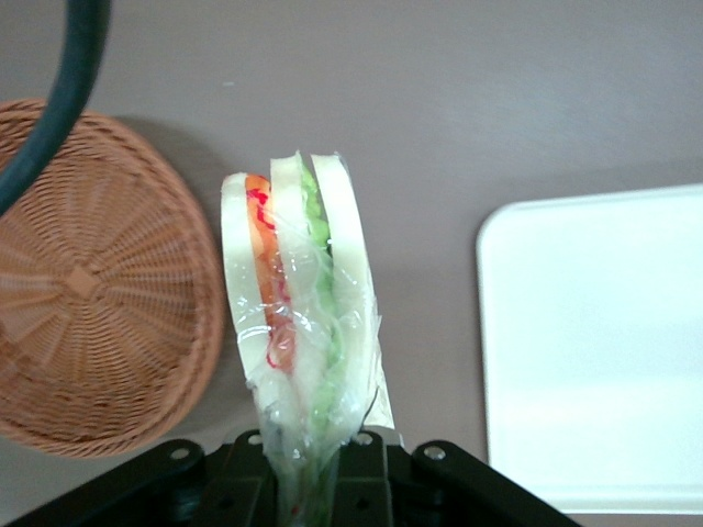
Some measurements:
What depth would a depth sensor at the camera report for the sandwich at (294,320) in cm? 13.6cm
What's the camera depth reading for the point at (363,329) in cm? 13.5cm
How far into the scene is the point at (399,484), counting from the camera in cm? 10.5cm
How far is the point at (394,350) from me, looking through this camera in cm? 36.8cm
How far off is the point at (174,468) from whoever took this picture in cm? 10.2cm
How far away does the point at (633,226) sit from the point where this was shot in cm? 32.3cm
